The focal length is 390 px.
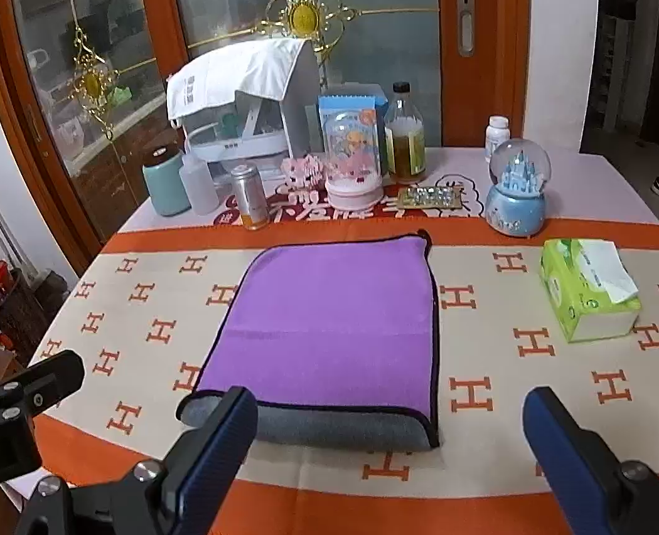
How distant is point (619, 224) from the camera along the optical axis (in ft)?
1.787

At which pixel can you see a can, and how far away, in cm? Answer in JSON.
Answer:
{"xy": [250, 195], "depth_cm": 65.6}

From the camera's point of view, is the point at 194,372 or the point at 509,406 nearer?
the point at 509,406

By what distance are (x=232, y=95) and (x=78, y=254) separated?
3.708 ft

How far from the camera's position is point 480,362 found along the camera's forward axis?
0.411 m

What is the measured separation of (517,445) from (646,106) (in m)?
3.593

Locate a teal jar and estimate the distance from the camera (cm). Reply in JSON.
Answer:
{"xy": [166, 184], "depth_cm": 75.4}

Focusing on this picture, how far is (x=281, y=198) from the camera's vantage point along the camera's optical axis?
76.7 cm

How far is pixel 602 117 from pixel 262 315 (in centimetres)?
336.0

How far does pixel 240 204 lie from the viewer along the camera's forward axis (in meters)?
0.669

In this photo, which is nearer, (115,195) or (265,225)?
(265,225)

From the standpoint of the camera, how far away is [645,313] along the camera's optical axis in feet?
1.303

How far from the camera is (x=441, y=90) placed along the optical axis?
0.784m

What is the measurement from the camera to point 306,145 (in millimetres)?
825

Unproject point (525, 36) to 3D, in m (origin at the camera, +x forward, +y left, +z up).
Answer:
(0.629, -0.389, 0.501)

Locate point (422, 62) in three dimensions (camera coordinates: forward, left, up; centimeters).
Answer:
(76.3, -19.2, 46.7)

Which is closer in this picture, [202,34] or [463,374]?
[463,374]

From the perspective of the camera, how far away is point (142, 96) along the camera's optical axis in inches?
37.54

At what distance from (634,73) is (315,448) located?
3617 mm

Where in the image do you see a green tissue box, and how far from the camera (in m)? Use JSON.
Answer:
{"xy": [587, 289], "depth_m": 0.379}
